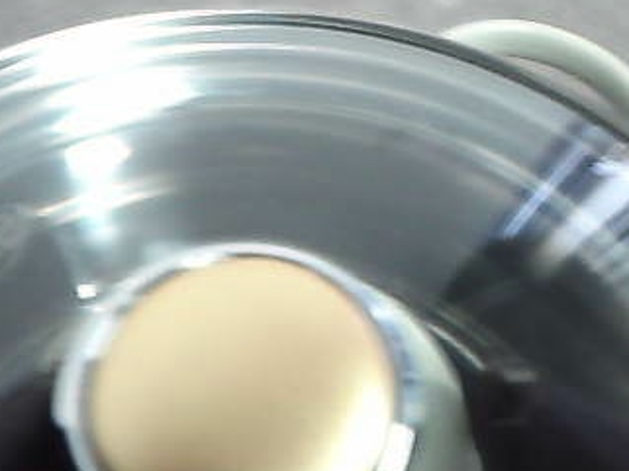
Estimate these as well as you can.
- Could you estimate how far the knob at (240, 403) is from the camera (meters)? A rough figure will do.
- Approximately 0.11 m.
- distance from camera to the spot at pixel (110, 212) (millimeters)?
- Approximately 216 mm.
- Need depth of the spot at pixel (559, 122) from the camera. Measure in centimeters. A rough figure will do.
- Approximately 21 cm.
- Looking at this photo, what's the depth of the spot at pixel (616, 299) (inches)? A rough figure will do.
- Approximately 8 in.
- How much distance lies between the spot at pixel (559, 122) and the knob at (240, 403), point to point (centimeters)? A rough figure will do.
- Approximately 13 cm.
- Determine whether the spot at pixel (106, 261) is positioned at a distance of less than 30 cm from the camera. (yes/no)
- Yes.
